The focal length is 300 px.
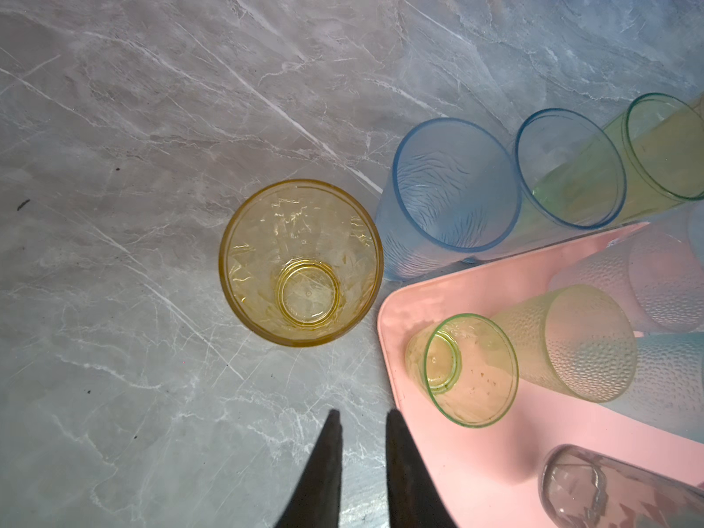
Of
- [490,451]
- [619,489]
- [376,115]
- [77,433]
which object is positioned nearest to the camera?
[619,489]

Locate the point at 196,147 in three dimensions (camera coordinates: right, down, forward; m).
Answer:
(-0.156, -0.110, 0.305)

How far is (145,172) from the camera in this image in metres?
0.294

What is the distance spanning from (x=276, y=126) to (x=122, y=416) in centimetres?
28.3

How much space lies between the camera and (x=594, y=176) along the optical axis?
20.5cm

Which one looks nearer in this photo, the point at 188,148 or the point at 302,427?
the point at 302,427

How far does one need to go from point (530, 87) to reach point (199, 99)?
0.408 meters

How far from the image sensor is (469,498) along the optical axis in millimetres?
266

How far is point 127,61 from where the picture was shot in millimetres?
315

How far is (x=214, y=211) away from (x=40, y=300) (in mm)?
151

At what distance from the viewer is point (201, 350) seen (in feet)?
0.877

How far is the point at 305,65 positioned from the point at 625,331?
390 millimetres

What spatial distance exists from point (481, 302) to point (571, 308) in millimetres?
101

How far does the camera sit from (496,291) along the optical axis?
310 mm

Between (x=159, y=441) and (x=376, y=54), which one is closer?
(x=159, y=441)

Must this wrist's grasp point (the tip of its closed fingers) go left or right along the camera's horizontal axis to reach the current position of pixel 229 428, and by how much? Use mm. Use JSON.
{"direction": "left", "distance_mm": 107}

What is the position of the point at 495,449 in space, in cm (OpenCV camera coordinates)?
(13.8, 16.5, 27.8)

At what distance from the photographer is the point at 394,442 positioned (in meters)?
0.078

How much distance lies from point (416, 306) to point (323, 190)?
174 mm

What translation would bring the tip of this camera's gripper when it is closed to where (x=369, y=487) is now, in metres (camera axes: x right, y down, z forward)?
(0.011, 0.133, 0.165)

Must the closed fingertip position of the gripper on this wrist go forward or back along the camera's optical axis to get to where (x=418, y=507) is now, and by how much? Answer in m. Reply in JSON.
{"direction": "back", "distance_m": 0.036}

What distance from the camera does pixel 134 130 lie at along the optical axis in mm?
301

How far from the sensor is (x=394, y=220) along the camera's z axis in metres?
0.181

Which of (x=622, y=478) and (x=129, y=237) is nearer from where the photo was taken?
(x=622, y=478)

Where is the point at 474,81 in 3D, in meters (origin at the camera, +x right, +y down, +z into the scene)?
(0.158, -0.221, 0.369)

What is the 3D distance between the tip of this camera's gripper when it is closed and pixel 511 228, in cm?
13.5

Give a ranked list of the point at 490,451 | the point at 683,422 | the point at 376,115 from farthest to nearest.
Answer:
the point at 376,115 → the point at 490,451 → the point at 683,422
